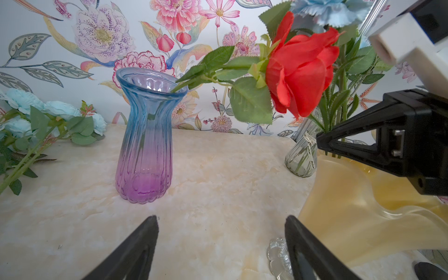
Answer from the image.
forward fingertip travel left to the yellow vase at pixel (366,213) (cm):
4.3
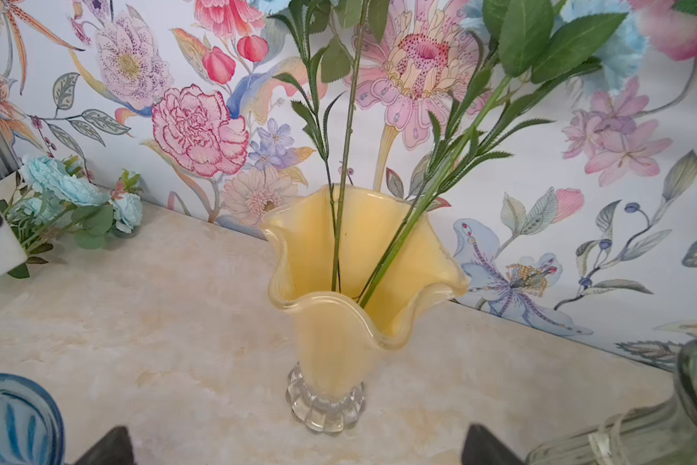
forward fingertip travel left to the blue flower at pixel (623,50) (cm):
18.0
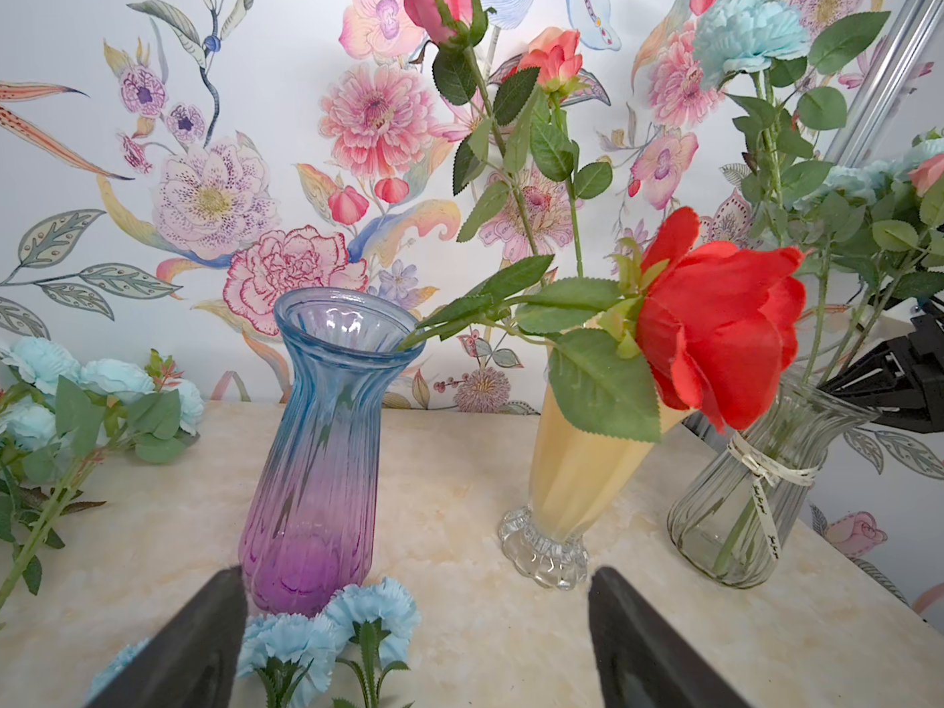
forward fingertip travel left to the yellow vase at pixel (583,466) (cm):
22.8
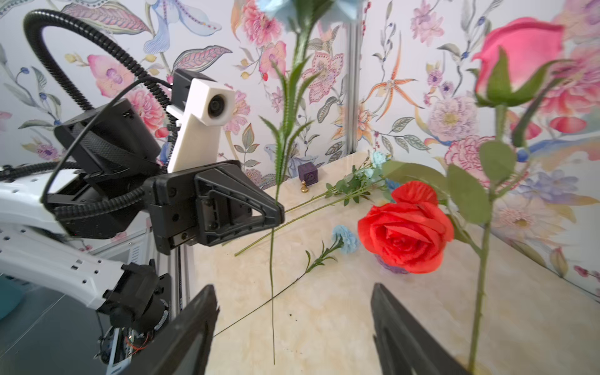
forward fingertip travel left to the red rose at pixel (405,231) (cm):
9.4
